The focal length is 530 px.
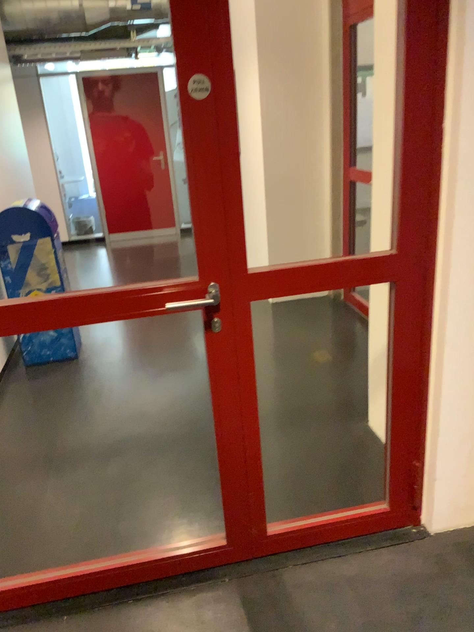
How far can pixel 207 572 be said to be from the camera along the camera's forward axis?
190 centimetres

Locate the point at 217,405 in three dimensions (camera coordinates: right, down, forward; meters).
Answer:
(-0.06, 0.31, 1.72)

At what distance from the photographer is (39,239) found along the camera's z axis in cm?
357

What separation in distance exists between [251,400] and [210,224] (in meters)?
0.62

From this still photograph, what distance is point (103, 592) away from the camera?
73.0 inches

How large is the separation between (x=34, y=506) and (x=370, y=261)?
5.84 feet

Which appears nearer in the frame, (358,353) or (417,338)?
(417,338)

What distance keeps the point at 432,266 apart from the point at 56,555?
1.74 meters

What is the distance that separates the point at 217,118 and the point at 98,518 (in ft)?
5.54

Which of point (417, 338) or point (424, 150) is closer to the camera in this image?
point (424, 150)

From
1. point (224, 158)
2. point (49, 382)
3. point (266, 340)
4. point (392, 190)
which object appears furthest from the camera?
point (266, 340)

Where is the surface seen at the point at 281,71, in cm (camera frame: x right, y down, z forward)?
(34, -178, 397)

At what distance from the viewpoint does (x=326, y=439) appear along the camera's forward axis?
2.63 m

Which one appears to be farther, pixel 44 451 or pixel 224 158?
pixel 44 451

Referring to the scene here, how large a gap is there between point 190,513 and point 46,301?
115cm

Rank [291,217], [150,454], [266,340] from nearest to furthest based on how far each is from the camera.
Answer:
[150,454] < [266,340] < [291,217]

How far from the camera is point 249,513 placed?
1890 millimetres

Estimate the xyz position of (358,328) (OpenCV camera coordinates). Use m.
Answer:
(0.90, 0.14, 3.89)

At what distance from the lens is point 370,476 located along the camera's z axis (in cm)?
233

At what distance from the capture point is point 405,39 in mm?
1455

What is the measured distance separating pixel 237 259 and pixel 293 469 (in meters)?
1.23

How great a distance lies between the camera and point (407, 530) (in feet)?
6.64

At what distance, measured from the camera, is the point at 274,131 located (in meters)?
4.10
